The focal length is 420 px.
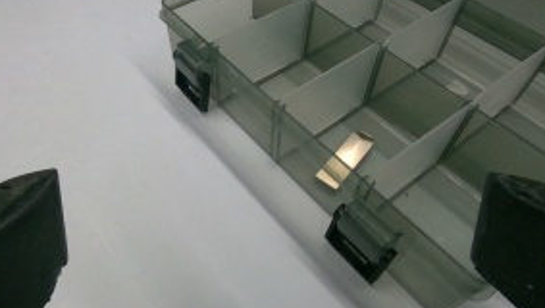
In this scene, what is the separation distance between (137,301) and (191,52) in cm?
11.7

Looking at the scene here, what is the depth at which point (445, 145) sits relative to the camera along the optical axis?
0.641 ft

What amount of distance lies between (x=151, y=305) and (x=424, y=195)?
0.131m

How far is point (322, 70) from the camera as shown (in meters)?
0.245

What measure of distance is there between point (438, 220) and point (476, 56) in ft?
0.342

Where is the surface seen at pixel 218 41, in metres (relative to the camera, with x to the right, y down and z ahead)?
(-0.026, -0.053, 0.197)

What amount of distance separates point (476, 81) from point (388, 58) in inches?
2.96

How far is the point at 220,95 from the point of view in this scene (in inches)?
8.43

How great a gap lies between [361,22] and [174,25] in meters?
0.122

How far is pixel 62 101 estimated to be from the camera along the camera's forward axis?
225 mm

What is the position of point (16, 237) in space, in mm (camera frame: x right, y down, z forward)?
(-43, 14, 65)

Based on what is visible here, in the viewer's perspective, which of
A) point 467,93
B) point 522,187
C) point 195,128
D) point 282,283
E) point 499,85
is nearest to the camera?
point 522,187

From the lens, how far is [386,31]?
27.4cm

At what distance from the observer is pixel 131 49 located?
0.839 ft

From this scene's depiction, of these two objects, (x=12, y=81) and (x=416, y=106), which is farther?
(x=12, y=81)

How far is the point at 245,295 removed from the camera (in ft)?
0.547

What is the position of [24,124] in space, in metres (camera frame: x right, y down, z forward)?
(-0.134, -0.016, 0.213)

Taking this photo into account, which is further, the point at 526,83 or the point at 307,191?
the point at 526,83

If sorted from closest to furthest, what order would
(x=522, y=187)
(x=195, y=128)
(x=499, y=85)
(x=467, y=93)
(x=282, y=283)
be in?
(x=522, y=187), (x=282, y=283), (x=499, y=85), (x=195, y=128), (x=467, y=93)

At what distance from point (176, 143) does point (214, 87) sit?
3.5 cm

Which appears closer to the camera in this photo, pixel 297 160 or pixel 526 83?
pixel 297 160

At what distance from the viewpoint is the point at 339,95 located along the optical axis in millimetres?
205

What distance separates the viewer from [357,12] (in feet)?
0.855
